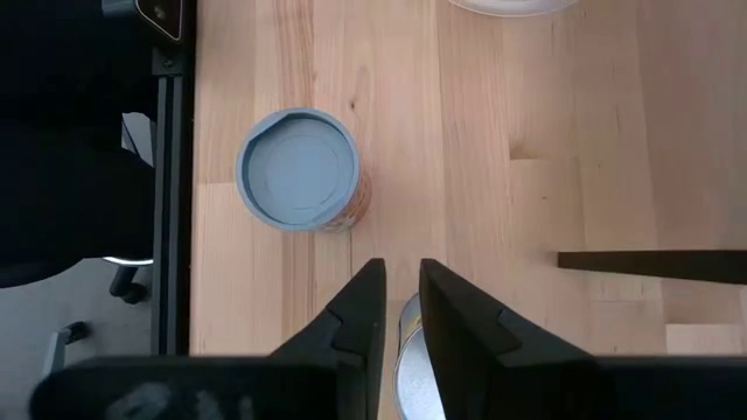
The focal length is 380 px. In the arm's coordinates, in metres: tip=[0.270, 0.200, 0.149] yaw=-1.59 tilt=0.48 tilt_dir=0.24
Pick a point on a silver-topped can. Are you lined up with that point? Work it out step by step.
Silver-topped can: at (414, 368)
Where the gripper would land: (418, 261)
Offset right in the image ≈ -0.001 m
Offset up in the image ≈ -0.044 m
Image right, in the arm's axes = (cos(yaw), sin(yaw)) = (cos(-1.59), sin(-1.59)) = (-0.019, -1.000)
Image up, in the arm's axes = (-sin(yaw), cos(yaw)) = (1.000, -0.019)
Move = offset right * image right + offset up * image up = -0.001 * (-0.019, -1.000) + (-0.044) * (1.000, -0.019) = (-0.044, 0.002) m
New position = tip + move = (0.270, 0.200) + (-0.044, 0.002) = (0.226, 0.202) m
Length of the move = sqrt((-0.044)^2 + 0.002^2) = 0.044 m
Lined up (within 0.02 m)? 0.044 >= 0.02, so no
